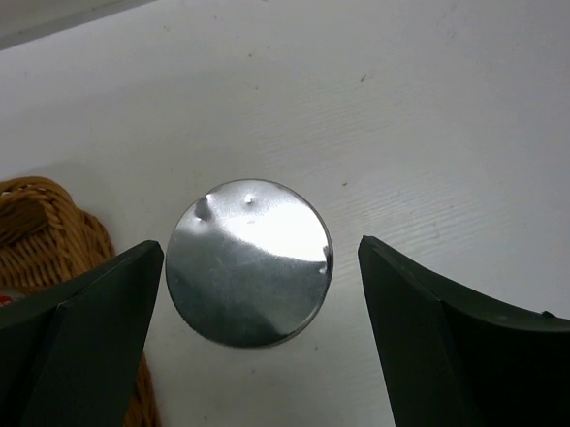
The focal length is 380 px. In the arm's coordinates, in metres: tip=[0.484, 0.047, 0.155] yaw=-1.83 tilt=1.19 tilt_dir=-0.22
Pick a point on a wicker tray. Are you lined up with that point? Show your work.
Wicker tray: at (28, 240)
Where the gripper would land if lowered straight down: (259, 247)
Gap right in the image ≈ -0.193 m
Gap up in the image ≈ 0.033 m
Image right, in the arm's axes = (cos(yaw), sin(yaw)) = (cos(-1.83), sin(-1.83)) = (-0.256, -0.967)
Image up, in the arm's axes = (-sin(yaw), cos(yaw)) = (0.967, -0.256)
Move = gap right * image right + gap up * image up = -0.193 * (-0.256, -0.967) + 0.033 * (0.967, -0.256) = (0.081, 0.178) m
Goal = tip + move = (0.484, 0.047) + (0.081, 0.178) = (0.565, 0.225) m
Distance to move = sqrt(0.081^2 + 0.178^2) = 0.196 m
Lined up (within 0.02 m)? 0.196 >= 0.02, so no
